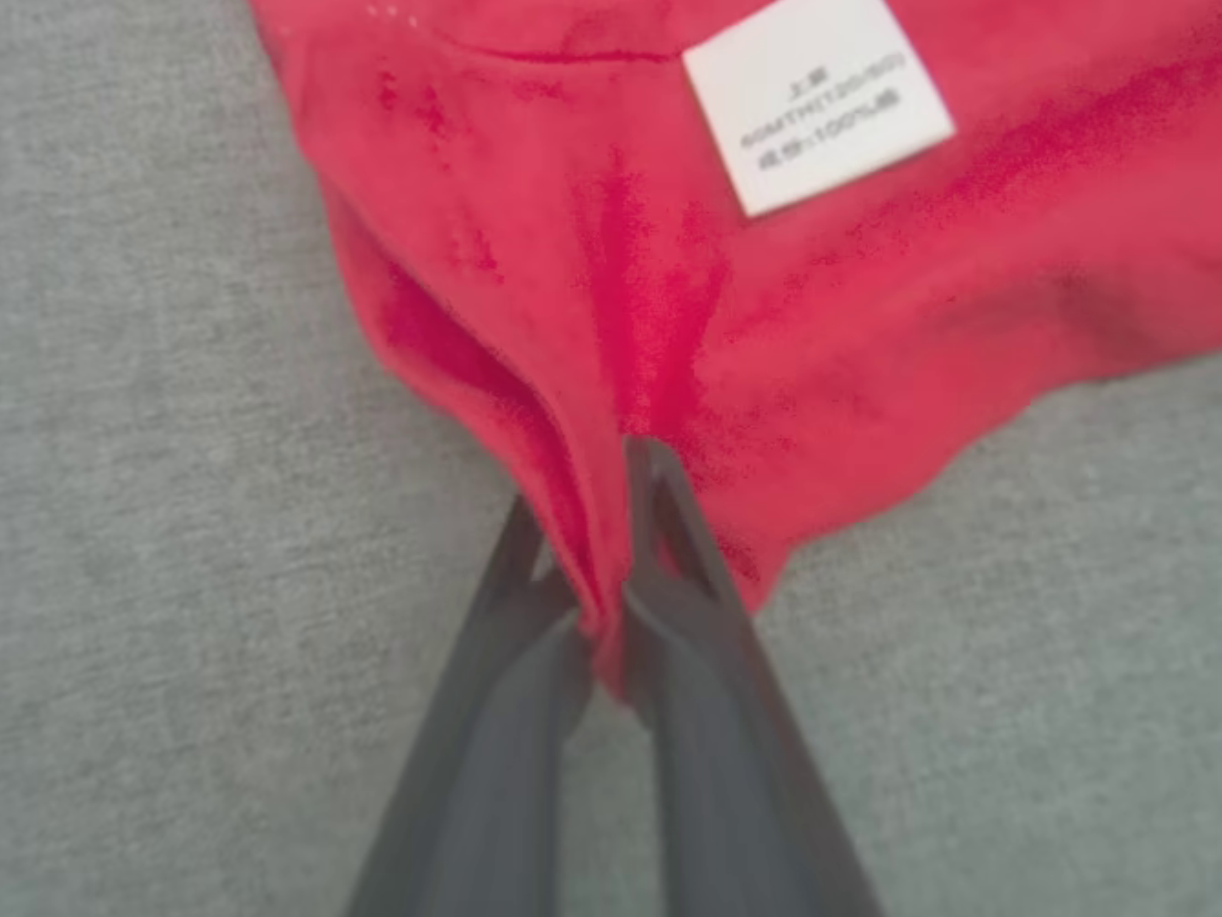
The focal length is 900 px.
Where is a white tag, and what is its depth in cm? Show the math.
Position in the image: (821, 86)
Opposite edges: (715, 137), (910, 45)
Span in pixels = √((910 - 715)² + (137 - 45)²) = 216 px
Physical span ≈ 3.0 cm
Depth = focal length · physical span / span in pixels = 900 · 3.0 / 216 = 12.5 cm
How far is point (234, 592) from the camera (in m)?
0.11
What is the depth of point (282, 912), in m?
0.10
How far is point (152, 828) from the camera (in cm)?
10.0
